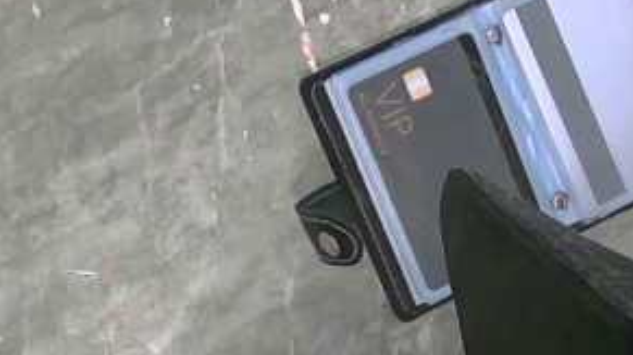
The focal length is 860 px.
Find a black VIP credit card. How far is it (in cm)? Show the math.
Position in the image: (427, 112)
Edge pixels: (386, 187), (509, 139)
Span in pixels = √((509 - 386)² + (187 - 139)²) = 132 px
Real span ≈ 5.2 cm
Depth = focal length × real span / span in pixels = 860 × 5.2 / 132 = 33.9 cm
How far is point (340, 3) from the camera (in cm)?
32.1
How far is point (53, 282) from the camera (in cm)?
31.2
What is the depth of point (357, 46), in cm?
32.3
